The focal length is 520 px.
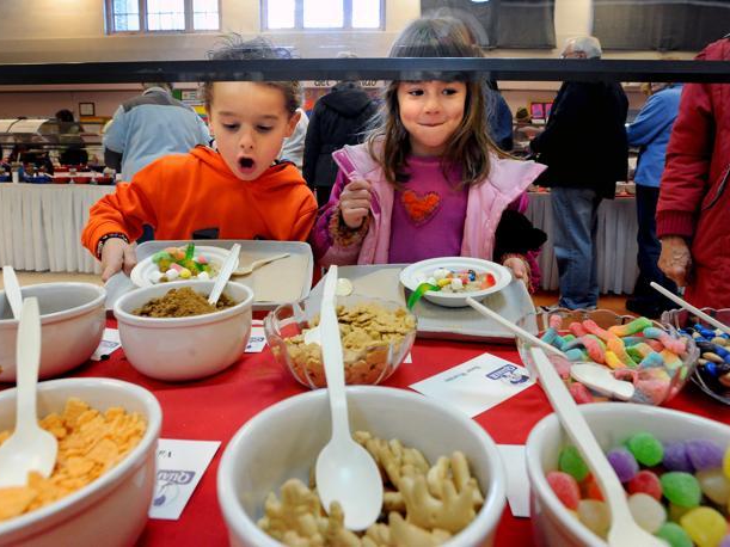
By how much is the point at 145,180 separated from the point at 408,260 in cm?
74

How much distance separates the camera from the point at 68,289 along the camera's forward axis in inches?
28.0

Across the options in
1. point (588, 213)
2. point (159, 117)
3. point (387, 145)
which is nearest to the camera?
point (387, 145)

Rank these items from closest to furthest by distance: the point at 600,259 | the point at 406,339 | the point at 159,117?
the point at 406,339 → the point at 159,117 → the point at 600,259

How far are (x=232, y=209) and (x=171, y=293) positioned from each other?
720 mm

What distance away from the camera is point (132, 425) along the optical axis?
1.38ft

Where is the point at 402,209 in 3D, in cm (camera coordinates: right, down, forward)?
(9, -16, 132)

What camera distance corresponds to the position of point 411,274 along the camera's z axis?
3.29 feet

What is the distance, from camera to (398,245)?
52.0 inches

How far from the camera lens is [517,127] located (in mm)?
3883

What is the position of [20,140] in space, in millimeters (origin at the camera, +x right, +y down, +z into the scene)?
(-1979, -766, 2978)

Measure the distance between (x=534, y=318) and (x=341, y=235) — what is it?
0.58 meters

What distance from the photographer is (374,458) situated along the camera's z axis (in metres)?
0.42

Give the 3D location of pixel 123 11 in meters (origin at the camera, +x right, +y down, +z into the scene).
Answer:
(-0.20, -0.22, 0.44)

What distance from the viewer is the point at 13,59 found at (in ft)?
1.59

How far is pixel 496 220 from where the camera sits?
123 centimetres

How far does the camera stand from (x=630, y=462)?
1.28 feet

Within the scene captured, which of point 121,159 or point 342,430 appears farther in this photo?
point 121,159

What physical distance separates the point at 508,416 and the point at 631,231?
321 cm

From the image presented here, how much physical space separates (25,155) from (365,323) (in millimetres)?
3683

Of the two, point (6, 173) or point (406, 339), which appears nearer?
point (406, 339)

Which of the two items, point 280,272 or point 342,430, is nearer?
point 342,430

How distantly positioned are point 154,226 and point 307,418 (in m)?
1.17
